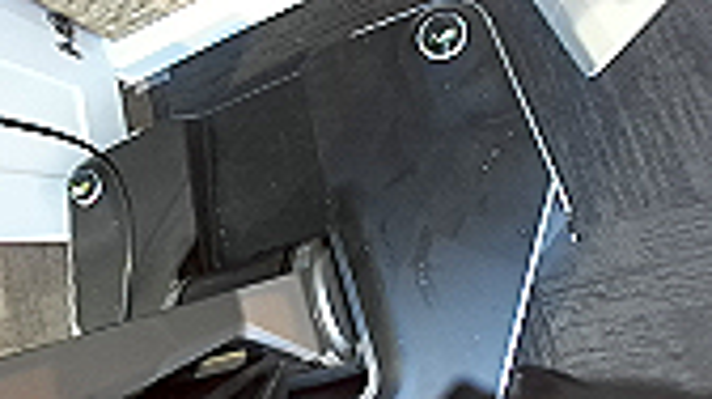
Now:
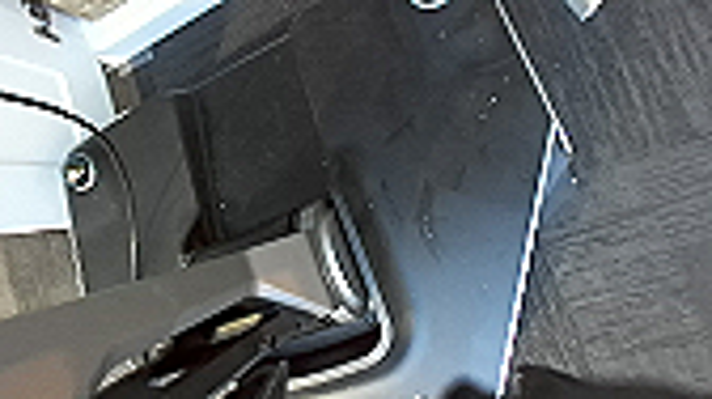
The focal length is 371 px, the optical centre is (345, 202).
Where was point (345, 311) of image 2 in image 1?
[332, 355]
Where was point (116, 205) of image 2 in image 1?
[116, 223]
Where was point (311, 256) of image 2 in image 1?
[303, 298]
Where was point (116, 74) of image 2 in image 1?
[132, 91]
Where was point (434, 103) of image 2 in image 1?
[437, 151]
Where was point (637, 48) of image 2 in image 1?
[642, 109]
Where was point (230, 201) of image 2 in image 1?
[230, 227]
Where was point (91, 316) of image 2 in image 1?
[70, 360]
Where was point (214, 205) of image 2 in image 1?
[212, 231]
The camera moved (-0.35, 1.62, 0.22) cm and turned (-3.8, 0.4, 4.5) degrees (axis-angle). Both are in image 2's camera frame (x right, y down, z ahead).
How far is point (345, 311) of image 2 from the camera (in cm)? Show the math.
In image 1: (332, 355)
Lens distortion: small
Without the rotation = (332, 355) rotated by (3.8, -0.4, -4.5) degrees = (341, 328)
Disparity in y = 328 - 311 = 17 px
Pixels from centre = 328 - 202 = 126 px
Depth = (focal length · move down - pixels from centre · move ahead) / disparity = (371 · 1.62 - 126 · 0.22) / 17 = (601.02 - 27.72) / 17 = 573.3 / 17 = 33.7 cm
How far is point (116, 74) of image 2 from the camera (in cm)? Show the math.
In image 1: (132, 91)
Lens distortion: small
Without the rotation = (132, 91) rotated by (3.8, -0.4, -4.5) degrees = (115, 81)
Disparity in y = 81 - 74 = 7 px, too small to triangulate
Depth by eye ≈ 84.1 cm
